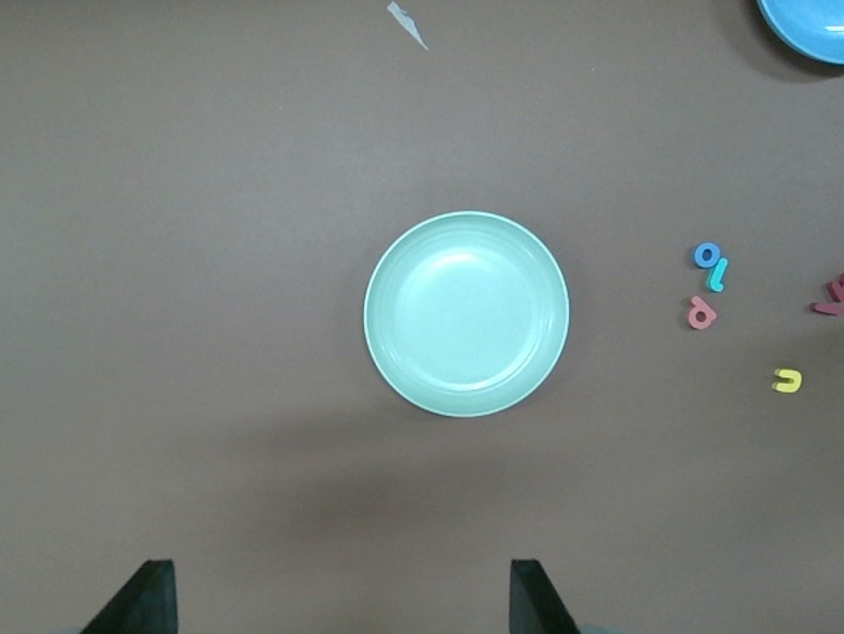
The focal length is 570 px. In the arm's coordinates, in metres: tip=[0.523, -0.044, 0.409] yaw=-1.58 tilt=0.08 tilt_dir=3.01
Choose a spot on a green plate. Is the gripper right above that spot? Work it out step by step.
Green plate: at (464, 314)
Spot straight below the gripper: (373, 356)
Offset right in the image ~ 0.091 m
Offset up in the image ~ 0.036 m
Image right, in the arm's axes = (cos(yaw), sin(yaw)) = (cos(-1.58), sin(-1.58)) = (-0.009, -1.000)
Image up, in the arm's axes = (-sin(yaw), cos(yaw)) = (1.000, -0.009)
Move = offset right * image right + offset up * image up = 0.091 * (-0.009, -1.000) + 0.036 * (1.000, -0.009) = (0.035, -0.091) m
Target = tip + move = (0.523, -0.044) + (0.035, -0.091) = (0.558, -0.135) m
Length of the move = sqrt(0.035**2 + (-0.091)**2) = 0.097 m
Lined up (within 0.02 m)? 0.097 >= 0.02, so no
